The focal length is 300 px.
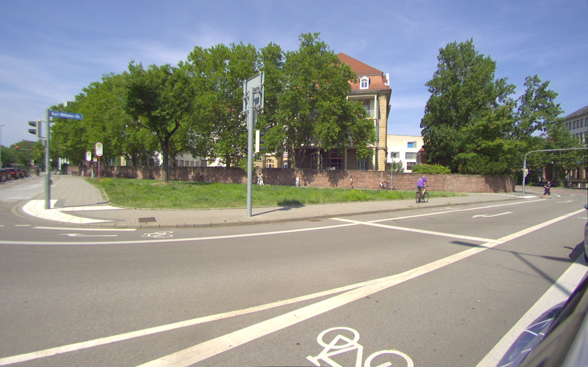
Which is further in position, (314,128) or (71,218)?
(314,128)

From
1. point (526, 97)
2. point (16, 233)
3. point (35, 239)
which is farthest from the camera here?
point (526, 97)

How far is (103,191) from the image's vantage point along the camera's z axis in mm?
17253

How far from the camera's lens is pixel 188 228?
917 cm

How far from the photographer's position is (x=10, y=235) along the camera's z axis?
7.23m

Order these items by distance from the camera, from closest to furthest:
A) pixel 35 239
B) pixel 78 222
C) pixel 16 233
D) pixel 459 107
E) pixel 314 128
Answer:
pixel 35 239 → pixel 16 233 → pixel 78 222 → pixel 314 128 → pixel 459 107

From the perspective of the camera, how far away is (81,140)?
1899 inches

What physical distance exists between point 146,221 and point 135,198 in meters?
5.19

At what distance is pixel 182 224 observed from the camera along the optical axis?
9.39 meters

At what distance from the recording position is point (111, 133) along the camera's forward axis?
46672 mm

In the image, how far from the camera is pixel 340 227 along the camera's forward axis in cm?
990

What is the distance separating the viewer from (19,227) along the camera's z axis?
8079mm

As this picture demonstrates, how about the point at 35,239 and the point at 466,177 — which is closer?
the point at 35,239

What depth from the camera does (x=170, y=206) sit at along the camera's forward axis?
1240cm

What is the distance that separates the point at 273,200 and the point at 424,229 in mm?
7990

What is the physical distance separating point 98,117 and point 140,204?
4814 cm

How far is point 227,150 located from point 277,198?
26306mm

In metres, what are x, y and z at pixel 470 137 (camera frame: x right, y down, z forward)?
(24.81, -5.65, 41.88)

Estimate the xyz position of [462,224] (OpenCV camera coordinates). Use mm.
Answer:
(6197, 1537, 10927)

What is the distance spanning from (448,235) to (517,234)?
211cm

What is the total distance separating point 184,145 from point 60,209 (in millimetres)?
40881

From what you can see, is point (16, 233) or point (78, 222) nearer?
point (16, 233)

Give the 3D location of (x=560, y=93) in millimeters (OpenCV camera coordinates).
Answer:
(36409, -11253, 40949)
